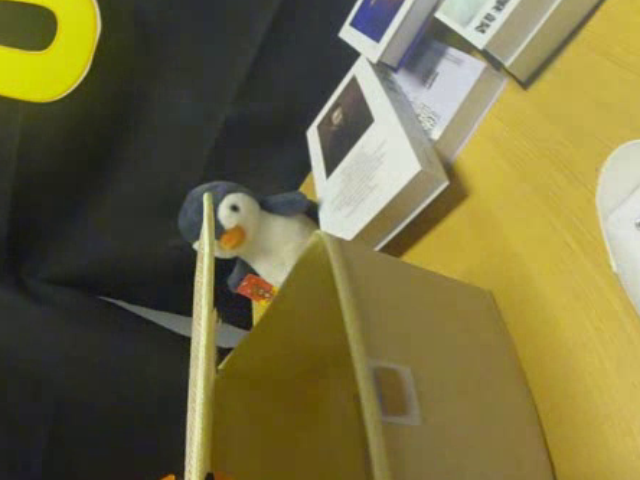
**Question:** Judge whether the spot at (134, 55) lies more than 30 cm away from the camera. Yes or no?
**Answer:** yes

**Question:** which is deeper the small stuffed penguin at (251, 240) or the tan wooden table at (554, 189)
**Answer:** the small stuffed penguin

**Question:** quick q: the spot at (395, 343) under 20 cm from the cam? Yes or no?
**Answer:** no

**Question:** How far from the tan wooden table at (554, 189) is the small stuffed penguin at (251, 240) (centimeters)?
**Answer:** 35.8 cm

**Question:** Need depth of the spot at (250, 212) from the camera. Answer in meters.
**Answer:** 0.555 m

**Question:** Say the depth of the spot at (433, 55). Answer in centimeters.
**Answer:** 51.8 cm

